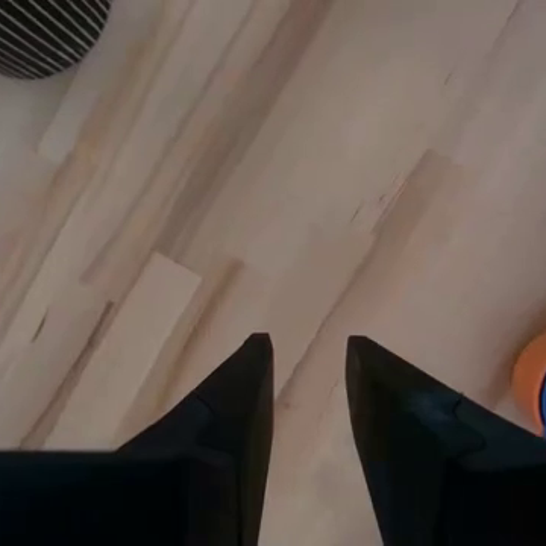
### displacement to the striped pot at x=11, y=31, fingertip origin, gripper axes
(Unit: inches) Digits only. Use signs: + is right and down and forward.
-6.7, -3.8, 9.2

